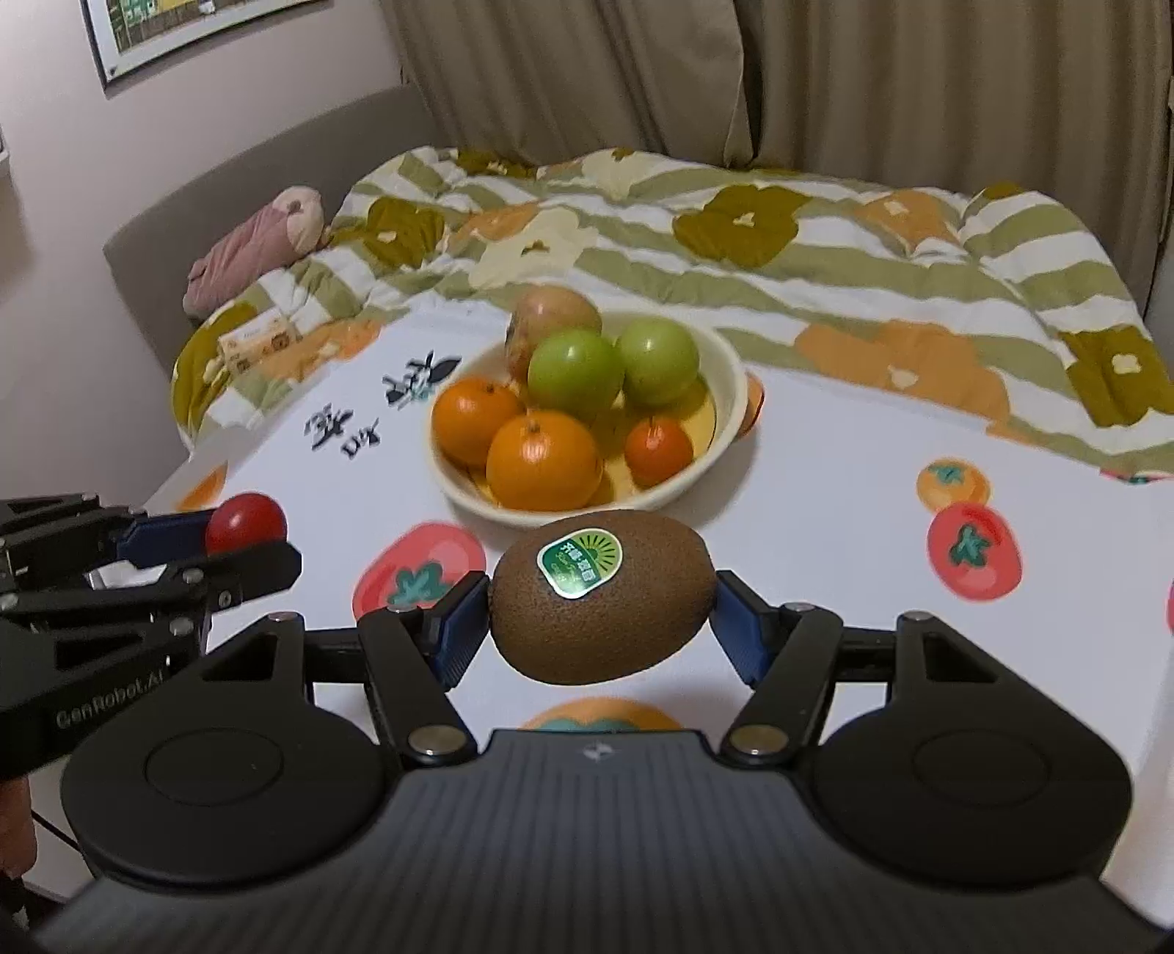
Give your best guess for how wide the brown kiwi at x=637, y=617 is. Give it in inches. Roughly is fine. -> 2
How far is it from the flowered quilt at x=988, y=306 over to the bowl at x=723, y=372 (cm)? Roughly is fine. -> 55
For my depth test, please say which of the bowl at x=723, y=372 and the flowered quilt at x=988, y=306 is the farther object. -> flowered quilt
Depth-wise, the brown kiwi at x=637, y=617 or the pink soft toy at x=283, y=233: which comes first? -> brown kiwi
